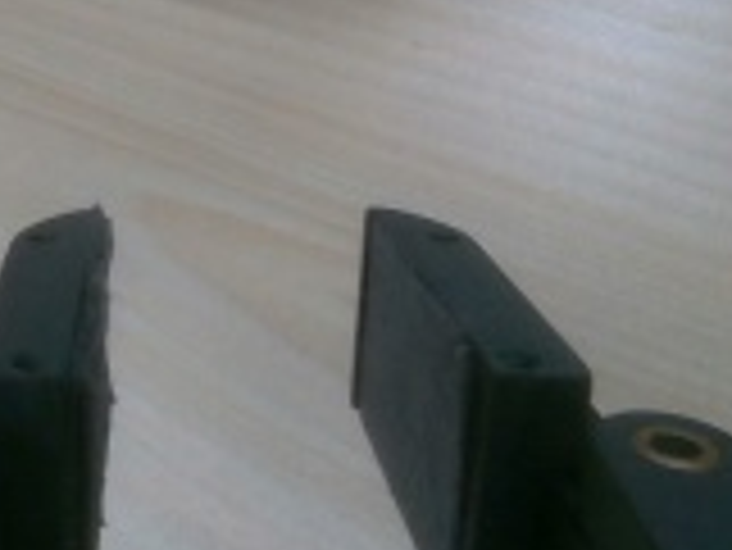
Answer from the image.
- In this image, is the spot at pixel (x=643, y=347) over 10 cm away from the camera?
[1] Yes
[2] No
- 1
- Q: distance between the spot at pixel (x=134, y=311) and the spot at pixel (x=206, y=56)?
[1] 1.6 cm
[2] 6.8 cm
[3] 4.2 cm
[4] 2.6 cm
- 2
- Camera distance of the spot at pixel (x=134, y=311)?
[1] 30.2 cm
[2] 17.4 cm
- 2
